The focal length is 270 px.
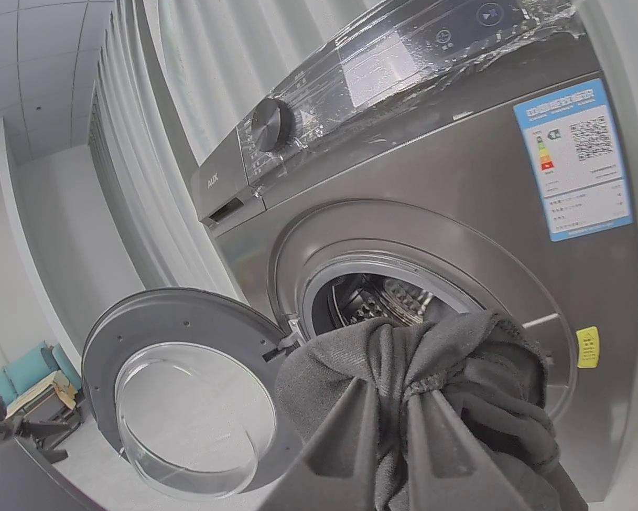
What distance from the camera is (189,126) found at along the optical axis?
1.276 meters

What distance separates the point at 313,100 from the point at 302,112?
1.8 centimetres

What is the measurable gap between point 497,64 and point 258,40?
1.085 metres

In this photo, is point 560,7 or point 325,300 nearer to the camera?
point 560,7

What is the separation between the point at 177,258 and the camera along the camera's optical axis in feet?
6.226

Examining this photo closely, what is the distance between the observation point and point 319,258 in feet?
1.198

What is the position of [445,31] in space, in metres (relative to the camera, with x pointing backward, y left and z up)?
(-0.141, -0.082, 0.161)

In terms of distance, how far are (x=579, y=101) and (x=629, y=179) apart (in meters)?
0.068

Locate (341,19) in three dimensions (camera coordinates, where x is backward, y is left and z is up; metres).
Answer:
(-0.661, -0.030, 0.721)

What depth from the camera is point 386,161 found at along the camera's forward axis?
22.6cm

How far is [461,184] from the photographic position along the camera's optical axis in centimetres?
19.2

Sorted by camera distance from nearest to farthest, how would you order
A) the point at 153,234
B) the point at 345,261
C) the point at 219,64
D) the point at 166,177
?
1. the point at 345,261
2. the point at 219,64
3. the point at 166,177
4. the point at 153,234

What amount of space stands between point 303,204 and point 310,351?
24.1 cm

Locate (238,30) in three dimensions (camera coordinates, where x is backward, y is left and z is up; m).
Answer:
(-0.910, 0.382, 0.895)

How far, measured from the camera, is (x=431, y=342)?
3.14 inches

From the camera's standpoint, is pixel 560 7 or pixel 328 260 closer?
pixel 560 7

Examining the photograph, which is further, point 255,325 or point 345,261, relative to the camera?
point 255,325

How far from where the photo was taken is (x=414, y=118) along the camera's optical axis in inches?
7.51

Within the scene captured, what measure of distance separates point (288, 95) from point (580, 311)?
0.357 meters

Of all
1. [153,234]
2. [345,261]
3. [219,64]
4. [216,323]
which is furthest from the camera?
[153,234]

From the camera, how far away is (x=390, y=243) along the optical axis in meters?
0.278

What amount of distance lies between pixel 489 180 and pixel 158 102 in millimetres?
1686

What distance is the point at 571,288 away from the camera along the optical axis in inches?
6.47
